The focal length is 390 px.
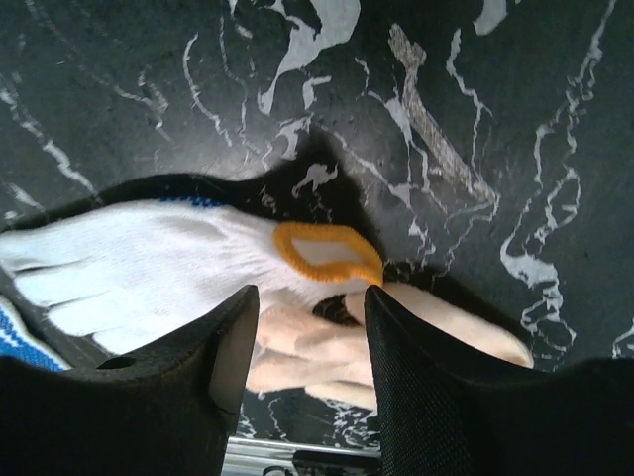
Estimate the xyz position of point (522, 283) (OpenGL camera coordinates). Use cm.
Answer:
(9.4, -1.9, -17.7)

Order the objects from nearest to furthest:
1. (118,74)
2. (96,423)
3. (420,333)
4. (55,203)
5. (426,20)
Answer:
(96,423), (420,333), (426,20), (118,74), (55,203)

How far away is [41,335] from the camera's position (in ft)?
0.942

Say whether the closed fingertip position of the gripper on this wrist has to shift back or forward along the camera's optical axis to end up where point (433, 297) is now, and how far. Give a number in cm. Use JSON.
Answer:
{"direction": "forward", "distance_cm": 3.1}

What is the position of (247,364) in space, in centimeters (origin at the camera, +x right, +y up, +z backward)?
(-2.3, -4.0, -12.6)

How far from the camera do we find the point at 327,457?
36.6cm

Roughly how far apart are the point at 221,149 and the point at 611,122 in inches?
5.36

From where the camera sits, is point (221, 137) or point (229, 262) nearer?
point (221, 137)

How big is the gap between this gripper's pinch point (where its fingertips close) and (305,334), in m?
0.052

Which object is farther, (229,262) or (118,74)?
(229,262)

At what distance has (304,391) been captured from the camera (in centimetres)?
28.3

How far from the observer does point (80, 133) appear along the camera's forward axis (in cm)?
15.9

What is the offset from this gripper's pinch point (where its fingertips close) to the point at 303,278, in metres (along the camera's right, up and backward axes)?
(-0.004, 0.003, -0.036)

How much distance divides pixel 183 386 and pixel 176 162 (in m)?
0.117

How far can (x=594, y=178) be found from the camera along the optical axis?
0.452ft

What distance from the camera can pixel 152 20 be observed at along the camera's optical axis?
12.4 centimetres

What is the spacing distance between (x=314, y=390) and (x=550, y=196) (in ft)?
0.634

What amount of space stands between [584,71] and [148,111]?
0.148m

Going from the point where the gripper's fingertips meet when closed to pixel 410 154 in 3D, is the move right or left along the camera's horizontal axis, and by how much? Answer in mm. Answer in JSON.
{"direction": "right", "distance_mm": 37}

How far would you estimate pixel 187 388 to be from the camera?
68 millimetres

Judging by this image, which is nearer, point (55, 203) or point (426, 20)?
point (426, 20)

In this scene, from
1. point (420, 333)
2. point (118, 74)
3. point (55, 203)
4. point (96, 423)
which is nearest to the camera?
point (96, 423)

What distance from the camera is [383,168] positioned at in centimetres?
14.8

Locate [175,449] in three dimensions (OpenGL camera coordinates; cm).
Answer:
(-2.4, -3.5, -6.5)

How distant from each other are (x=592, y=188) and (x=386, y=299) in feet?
0.294

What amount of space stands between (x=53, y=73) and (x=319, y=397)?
23.9 cm

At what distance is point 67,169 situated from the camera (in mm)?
173
